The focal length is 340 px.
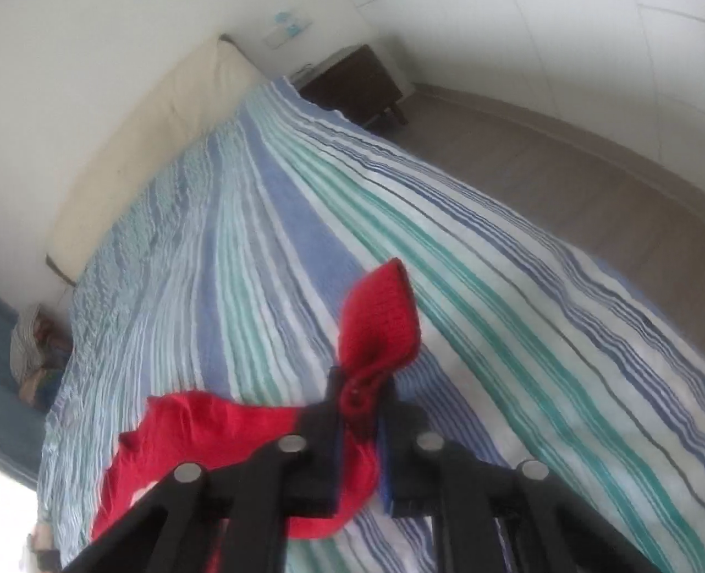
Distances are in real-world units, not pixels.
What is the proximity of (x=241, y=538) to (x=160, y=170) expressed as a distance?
1.741 metres

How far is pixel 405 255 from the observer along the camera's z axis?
312 mm

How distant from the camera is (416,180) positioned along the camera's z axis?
36.3cm

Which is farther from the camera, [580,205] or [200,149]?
[200,149]

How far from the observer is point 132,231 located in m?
1.339

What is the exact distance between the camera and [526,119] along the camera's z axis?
1.013 meters

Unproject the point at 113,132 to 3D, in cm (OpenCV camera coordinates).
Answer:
(-127.2, -81.7, 133.6)

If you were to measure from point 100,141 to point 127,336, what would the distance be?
1286 mm

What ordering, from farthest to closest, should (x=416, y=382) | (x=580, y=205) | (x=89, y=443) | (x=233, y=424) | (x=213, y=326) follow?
(x=580, y=205) → (x=89, y=443) → (x=213, y=326) → (x=233, y=424) → (x=416, y=382)

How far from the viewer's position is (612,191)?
70.6 centimetres

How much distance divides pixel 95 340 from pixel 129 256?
41.3 centimetres

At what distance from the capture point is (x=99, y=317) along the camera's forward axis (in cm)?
127.6

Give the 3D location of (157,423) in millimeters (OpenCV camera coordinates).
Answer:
(-287, 200, 410)

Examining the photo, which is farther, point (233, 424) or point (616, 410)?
point (233, 424)

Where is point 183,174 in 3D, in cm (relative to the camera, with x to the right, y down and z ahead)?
(-73.1, -48.4, 128.7)

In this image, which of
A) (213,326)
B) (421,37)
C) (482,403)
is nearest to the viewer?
(482,403)

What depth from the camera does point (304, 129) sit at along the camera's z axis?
2.623ft

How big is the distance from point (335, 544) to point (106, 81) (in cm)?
202.4

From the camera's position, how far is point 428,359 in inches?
9.59

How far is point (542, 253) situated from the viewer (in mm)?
236

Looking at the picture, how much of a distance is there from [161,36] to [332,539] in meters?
1.975

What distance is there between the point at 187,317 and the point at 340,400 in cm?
52.6

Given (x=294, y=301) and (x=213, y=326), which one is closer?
(x=294, y=301)
